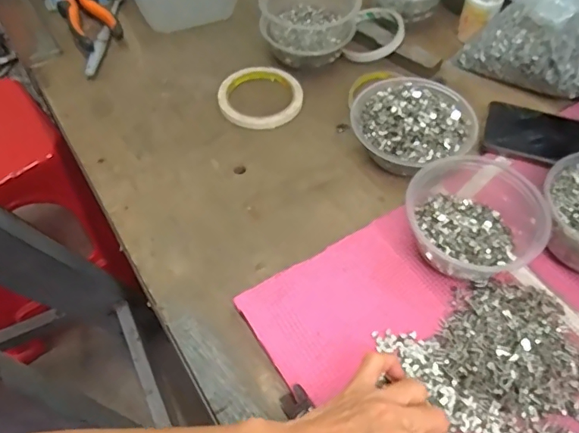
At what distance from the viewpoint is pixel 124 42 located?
655 millimetres

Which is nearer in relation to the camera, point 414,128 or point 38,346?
point 414,128

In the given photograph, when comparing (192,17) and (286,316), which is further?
(192,17)

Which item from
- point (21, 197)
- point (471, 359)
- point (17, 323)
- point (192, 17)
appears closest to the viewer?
point (471, 359)

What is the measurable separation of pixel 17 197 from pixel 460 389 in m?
0.816

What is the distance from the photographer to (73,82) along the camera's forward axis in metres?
0.615

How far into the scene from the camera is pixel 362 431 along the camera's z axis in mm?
311

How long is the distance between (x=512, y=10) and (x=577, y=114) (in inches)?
5.59

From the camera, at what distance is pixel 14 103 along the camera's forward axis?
101.4 centimetres

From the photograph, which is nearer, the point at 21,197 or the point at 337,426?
the point at 337,426

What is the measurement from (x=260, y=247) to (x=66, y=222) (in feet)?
2.917

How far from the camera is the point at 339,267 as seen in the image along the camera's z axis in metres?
0.458

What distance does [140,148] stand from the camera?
0.553 m

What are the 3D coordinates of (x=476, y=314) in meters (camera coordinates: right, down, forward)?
(0.155, 0.082, 0.423)

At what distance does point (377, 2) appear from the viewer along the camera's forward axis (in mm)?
667

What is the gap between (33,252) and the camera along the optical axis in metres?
0.804

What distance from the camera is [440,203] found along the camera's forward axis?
1.521 feet

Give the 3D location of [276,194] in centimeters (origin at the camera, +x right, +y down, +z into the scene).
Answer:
(-1.4, -2.2, 52.0)

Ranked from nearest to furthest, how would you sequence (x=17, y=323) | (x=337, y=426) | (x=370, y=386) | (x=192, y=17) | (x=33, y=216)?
(x=337, y=426), (x=370, y=386), (x=192, y=17), (x=17, y=323), (x=33, y=216)

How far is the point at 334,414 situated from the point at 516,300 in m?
0.198

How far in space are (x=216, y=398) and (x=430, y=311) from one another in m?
0.190

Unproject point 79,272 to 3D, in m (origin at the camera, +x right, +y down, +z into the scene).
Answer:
(-0.375, 0.101, 0.909)

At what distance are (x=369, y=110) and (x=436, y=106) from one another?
0.067 metres
